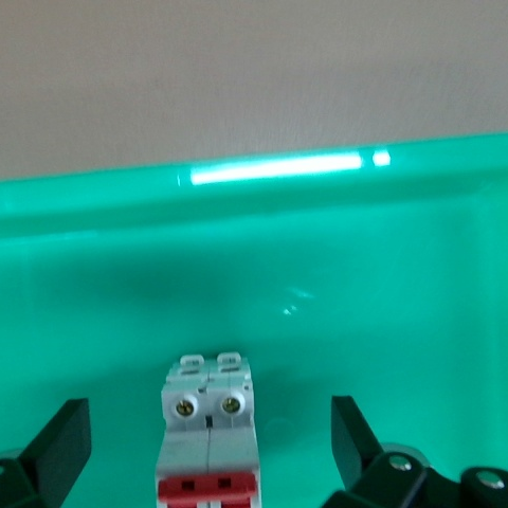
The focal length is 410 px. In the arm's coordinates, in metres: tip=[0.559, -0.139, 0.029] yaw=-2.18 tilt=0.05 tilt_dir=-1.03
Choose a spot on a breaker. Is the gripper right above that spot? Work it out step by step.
Breaker: at (207, 468)
Going straight down, the gripper lands at: (210, 404)
Error right in the picture: about 0.000 m
Error up in the picture: about -0.006 m
Picture right, in the arm's axes = (cos(yaw), sin(yaw)) = (cos(-2.18), sin(-2.18)) = (-0.572, -0.820)
Picture up, in the arm's axes = (-sin(yaw), cos(yaw)) = (0.820, -0.572)
Move = error right * picture right + error up * picture up = 0.000 * (-0.572, -0.820) + (-0.006) * (0.820, -0.572) = (-0.005, 0.003) m
Goal = tip + move = (0.559, -0.139) + (-0.005, 0.003) = (0.554, -0.136) m
Length of the move = sqrt((-0.005)^2 + 0.003^2) = 0.006 m
Lined up (within 0.02 m)? 0.006 < 0.02, so yes
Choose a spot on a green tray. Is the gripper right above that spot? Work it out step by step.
Green tray: at (394, 275)
Going straight down, the gripper lands at: (210, 404)
Error right in the picture: about 0.088 m
Error up in the picture: about 0.047 m
Picture right, in the arm's axes = (cos(yaw), sin(yaw)) = (cos(-2.18), sin(-2.18)) = (-0.572, -0.820)
Picture up, in the arm's axes = (-sin(yaw), cos(yaw)) = (0.820, -0.572)
Move = error right * picture right + error up * picture up = 0.088 * (-0.572, -0.820) + 0.047 * (0.820, -0.572) = (-0.012, -0.099) m
Goal = tip + move = (0.559, -0.139) + (-0.012, -0.099) = (0.547, -0.238) m
Length of the move = sqrt((-0.012)^2 + (-0.099)^2) = 0.100 m
Lined up (within 0.02 m)? 0.100 >= 0.02, so no
